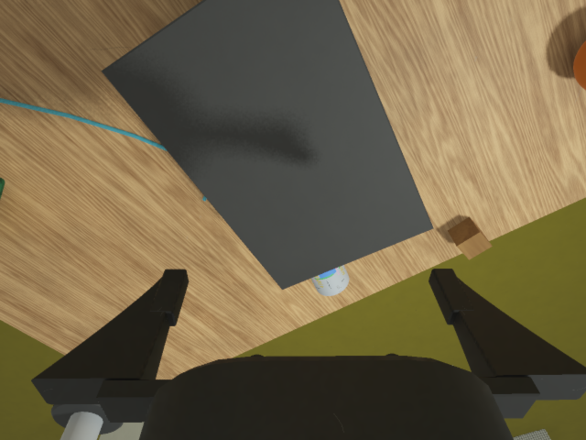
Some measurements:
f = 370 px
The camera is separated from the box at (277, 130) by 0.194m.
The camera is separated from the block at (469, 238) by 0.315m.
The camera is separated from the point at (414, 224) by 0.232m.
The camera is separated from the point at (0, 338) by 1.767m.
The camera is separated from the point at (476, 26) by 0.239m.
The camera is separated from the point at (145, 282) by 0.369m.
